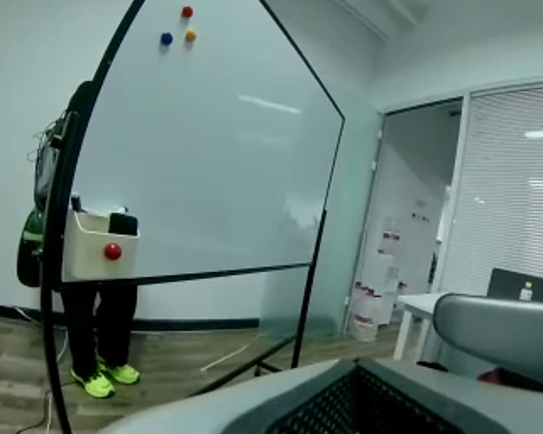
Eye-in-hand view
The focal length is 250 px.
Which is the more distant of the surface at (227,10) and the surface at (244,331)? Reply in plain English.
Answer:
The surface at (244,331) is the more distant one.
Estimate how far from the lens the surface at (225,71) is. Round it. Reply in plain English.
Answer:
About 2 feet from the camera.
Report the depth value at the surface at (467,127). Round it. Reply in plain English.
Answer:
Maybe 5 feet.
The surface at (411,254) — depth? Round it. Reply in plain English.
Answer:
The surface at (411,254) sits about 9 feet away.
Straight-line distance, the surface at (266,343) to the surface at (225,71)? Round it. Reply in plain English.
Answer:
~7 feet
how far away is the surface at (266,343) from the camera in this shot
Round it. Reply in plain English.
Answer:
I'd say 7 feet.
Is the surface at (454,208) nearer than 10 feet to the camera or not? (yes/no)
Answer:
yes
Compute the norm of the vector from the surface at (227,10) to the surface at (411,254). Round it. Reply in plain English.
Answer:
roughly 10 feet
